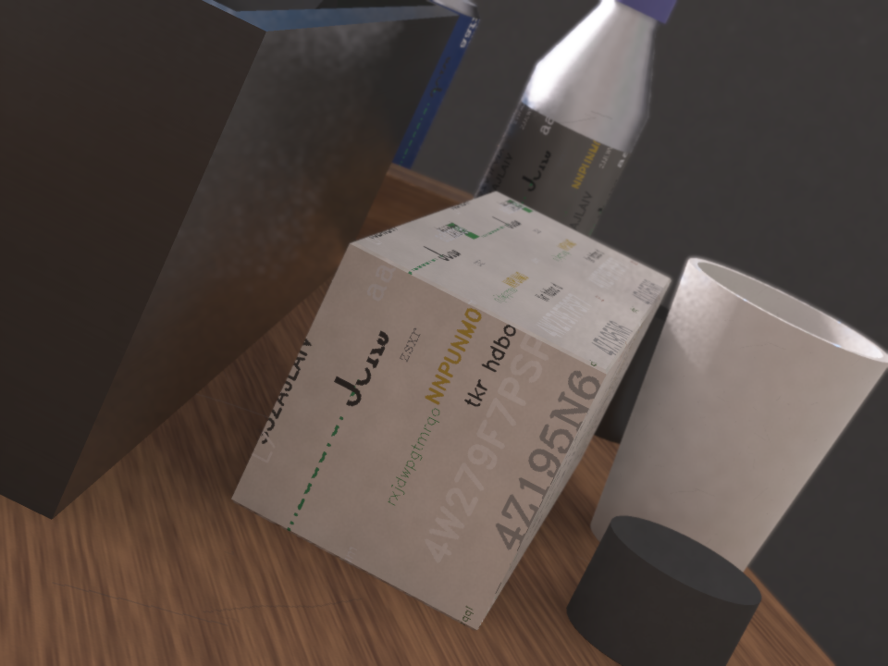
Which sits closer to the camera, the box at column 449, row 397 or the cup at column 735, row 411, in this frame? The box
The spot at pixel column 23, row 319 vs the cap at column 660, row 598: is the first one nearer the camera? Yes
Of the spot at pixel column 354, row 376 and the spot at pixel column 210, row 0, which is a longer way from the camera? The spot at pixel column 354, row 376
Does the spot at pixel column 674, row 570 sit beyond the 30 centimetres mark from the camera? Yes
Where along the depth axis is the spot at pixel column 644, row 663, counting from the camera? 48.1 centimetres
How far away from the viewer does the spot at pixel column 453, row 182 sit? 305.3 centimetres
